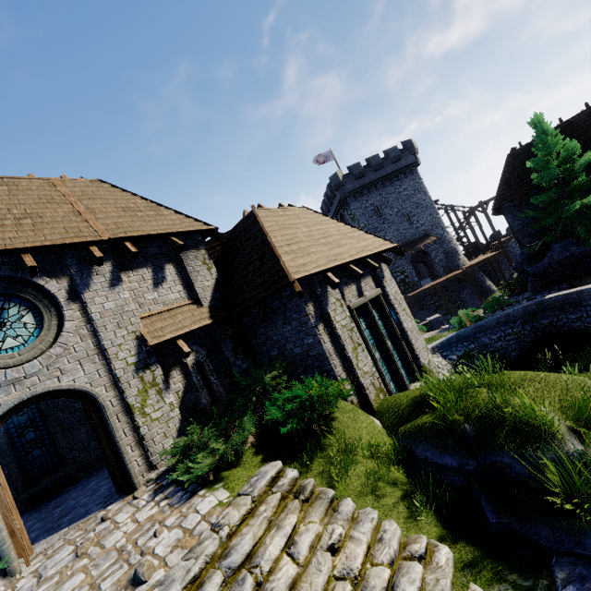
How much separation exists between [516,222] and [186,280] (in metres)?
23.3

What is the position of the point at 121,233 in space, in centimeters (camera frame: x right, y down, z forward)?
(-480, -172, 815)

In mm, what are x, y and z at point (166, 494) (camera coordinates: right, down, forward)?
(-2621, 4049, 6012)

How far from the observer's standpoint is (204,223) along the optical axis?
10172mm

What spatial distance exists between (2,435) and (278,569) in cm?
1029

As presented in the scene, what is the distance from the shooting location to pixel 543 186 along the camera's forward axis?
1964cm

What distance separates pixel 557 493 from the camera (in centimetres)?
416

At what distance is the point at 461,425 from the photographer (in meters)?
5.45

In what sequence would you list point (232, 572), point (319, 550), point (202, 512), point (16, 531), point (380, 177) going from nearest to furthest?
point (232, 572)
point (319, 550)
point (202, 512)
point (16, 531)
point (380, 177)

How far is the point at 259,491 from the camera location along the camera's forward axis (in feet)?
16.9

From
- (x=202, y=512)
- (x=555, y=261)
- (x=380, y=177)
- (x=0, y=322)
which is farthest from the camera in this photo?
(x=380, y=177)

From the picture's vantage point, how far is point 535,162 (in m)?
17.6

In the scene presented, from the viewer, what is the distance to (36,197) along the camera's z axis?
26.8 ft

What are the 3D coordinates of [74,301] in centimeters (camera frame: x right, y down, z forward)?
(-532, 14, 711)

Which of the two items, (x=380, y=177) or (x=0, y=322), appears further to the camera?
(x=380, y=177)

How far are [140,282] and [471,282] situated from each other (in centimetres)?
3512

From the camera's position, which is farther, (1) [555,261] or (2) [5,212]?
(1) [555,261]

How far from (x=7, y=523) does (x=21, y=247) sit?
17.4ft

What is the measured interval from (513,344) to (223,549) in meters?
15.6

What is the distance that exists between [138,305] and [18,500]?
293 inches

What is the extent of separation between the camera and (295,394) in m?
6.96

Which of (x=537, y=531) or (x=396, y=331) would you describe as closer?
(x=537, y=531)

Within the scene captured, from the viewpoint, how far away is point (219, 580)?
3826mm
